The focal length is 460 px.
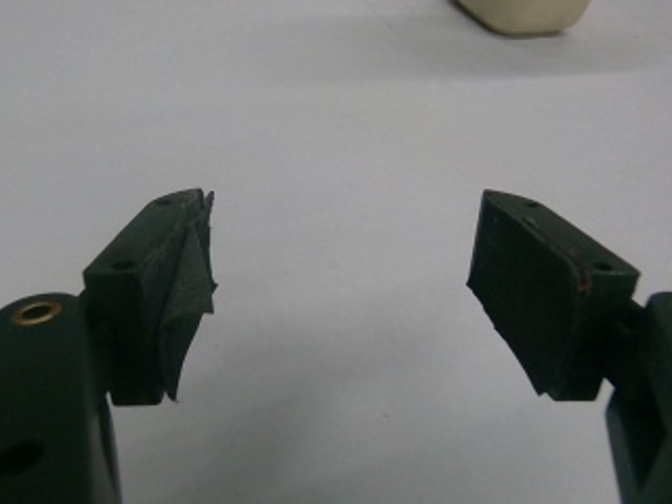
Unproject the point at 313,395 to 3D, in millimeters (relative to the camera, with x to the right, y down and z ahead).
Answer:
(-6, 41, 130)

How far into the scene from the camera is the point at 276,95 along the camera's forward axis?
0.747ft

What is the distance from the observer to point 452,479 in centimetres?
12.1

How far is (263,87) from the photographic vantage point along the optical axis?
0.230 m

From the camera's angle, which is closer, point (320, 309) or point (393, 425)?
point (393, 425)

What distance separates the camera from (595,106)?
0.913ft

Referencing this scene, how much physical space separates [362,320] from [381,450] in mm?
41

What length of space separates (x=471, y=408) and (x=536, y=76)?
9.30 inches

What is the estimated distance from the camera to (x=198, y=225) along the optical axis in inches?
4.00

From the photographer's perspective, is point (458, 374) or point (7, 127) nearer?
point (458, 374)

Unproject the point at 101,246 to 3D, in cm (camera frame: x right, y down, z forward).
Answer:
(-7.9, -0.2, 15.0)

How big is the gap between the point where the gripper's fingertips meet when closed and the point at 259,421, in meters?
0.057

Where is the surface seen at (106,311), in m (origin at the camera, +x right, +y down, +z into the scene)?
(-0.039, 0.010, 0.075)

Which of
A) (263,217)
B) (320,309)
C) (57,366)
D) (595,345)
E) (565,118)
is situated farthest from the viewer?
(565,118)

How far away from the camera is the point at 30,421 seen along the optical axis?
2.05 inches

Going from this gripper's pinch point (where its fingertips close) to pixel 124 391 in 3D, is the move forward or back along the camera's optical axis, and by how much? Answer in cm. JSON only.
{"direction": "back", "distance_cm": 2.8}

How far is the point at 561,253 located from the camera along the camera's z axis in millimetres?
83

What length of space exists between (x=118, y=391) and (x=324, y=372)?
66 mm

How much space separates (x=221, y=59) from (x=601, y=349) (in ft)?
0.747

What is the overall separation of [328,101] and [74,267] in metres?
0.145

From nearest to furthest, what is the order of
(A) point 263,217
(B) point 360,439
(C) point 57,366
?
1. (C) point 57,366
2. (B) point 360,439
3. (A) point 263,217

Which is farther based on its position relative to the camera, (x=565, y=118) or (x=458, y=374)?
(x=565, y=118)

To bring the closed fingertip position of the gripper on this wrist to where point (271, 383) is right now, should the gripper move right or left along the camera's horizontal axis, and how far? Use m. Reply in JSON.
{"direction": "left", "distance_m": 0.019}

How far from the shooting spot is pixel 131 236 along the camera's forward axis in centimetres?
8.5

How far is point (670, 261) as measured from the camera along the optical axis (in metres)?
0.196

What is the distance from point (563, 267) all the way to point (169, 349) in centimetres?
7.3

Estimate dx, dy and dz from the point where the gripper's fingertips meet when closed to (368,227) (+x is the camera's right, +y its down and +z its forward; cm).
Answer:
(1.2, -0.5, 7.0)
